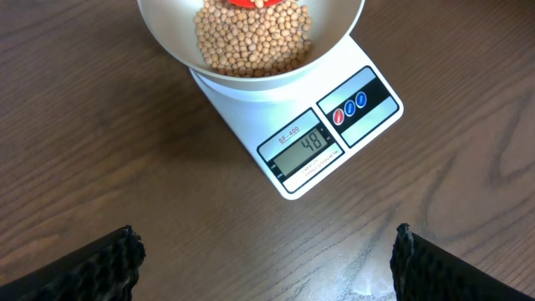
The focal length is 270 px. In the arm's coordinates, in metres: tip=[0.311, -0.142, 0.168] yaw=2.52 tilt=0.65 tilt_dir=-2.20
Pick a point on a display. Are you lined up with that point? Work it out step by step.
Display: pixel (311, 143)
Going straight down, the gripper lands at: (267, 219)
Error right in the picture ≈ 0.041 m
Error up in the picture ≈ 0.071 m
Picture right, in the arm's axes = (cos(yaw), sin(yaw)) = (cos(2.52), sin(2.52)) = (-0.813, 0.582)
Picture up, in the arm's axes = (-sin(yaw), cos(yaw)) = (-0.582, -0.813)
Move = error right * picture right + error up * picture up = 0.041 * (-0.813, 0.582) + 0.071 * (-0.582, -0.813) = (-0.075, -0.034) m
Goal = tip + move = (0.311, -0.142) + (-0.075, -0.034) = (0.236, -0.176) m
Distance to move = sqrt((-0.075)^2 + (-0.034)^2) = 0.082 m
Lined up (within 0.02 m)? 0.082 >= 0.02, so no
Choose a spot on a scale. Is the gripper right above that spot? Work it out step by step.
Scale: pixel (311, 120)
Going straight down, the gripper lands at: (267, 219)
Error right in the picture ≈ 0.041 m
Error up in the picture ≈ 0.094 m
Picture right, in the arm's axes = (cos(yaw), sin(yaw)) = (cos(2.52), sin(2.52)) = (-0.813, 0.582)
Picture up, in the arm's axes = (-sin(yaw), cos(yaw)) = (-0.582, -0.813)
Move = error right * picture right + error up * picture up = 0.041 * (-0.813, 0.582) + 0.094 * (-0.582, -0.813) = (-0.088, -0.053) m
Goal = tip + move = (0.311, -0.142) + (-0.088, -0.053) = (0.223, -0.195) m
Distance to move = sqrt((-0.088)^2 + (-0.053)^2) = 0.103 m
Lined up (within 0.02 m)? 0.103 >= 0.02, so no
